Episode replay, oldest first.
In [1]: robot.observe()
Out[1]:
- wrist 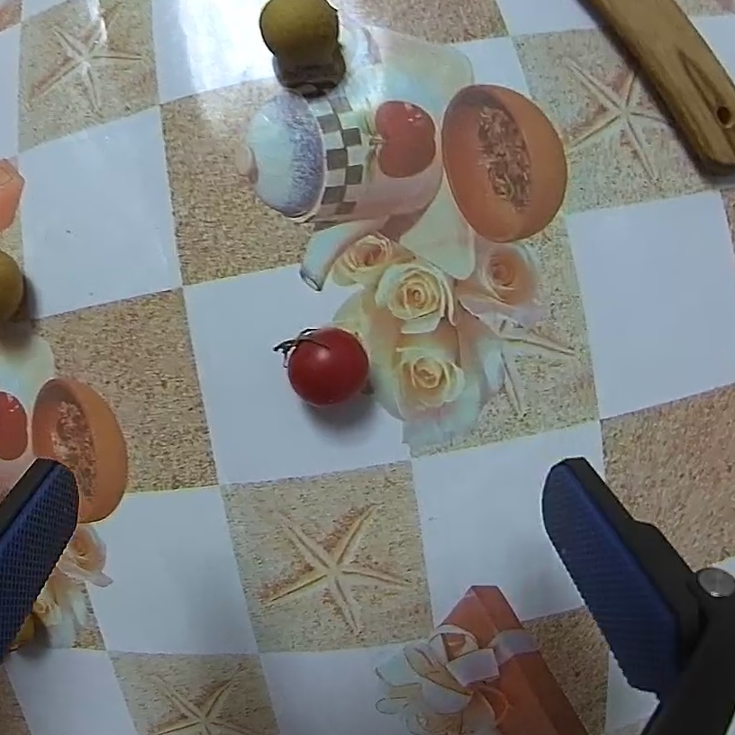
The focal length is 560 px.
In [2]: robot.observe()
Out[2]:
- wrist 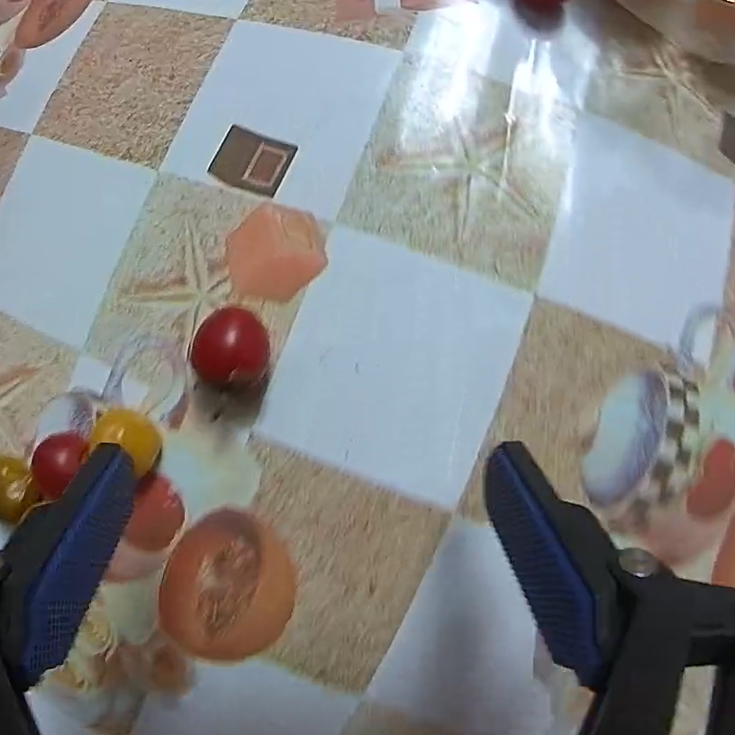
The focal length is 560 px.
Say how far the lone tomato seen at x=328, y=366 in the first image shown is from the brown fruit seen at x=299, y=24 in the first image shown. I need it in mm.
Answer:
Approximately 104mm.
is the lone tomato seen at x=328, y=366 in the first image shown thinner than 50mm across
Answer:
yes
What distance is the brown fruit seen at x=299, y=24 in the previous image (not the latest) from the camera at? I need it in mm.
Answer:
It's about 155mm away.
